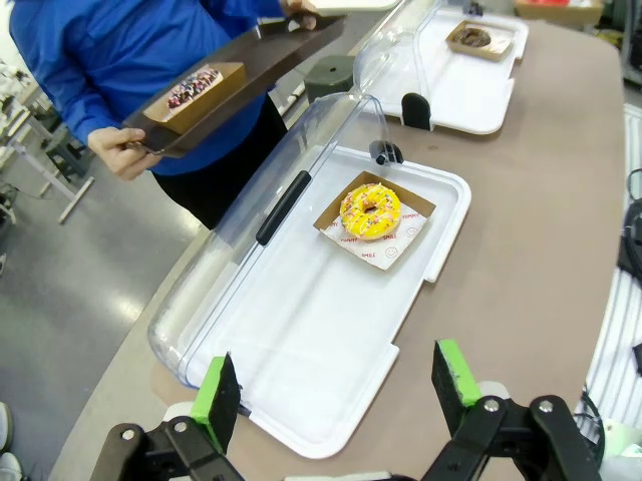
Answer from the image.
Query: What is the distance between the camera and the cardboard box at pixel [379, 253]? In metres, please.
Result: around 0.519 metres
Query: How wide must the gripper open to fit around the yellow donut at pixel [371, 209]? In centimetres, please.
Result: around 9.3 centimetres
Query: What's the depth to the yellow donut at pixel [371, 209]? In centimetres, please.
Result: around 54.7 centimetres
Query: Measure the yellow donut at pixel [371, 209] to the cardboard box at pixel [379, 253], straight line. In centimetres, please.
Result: around 7.1 centimetres
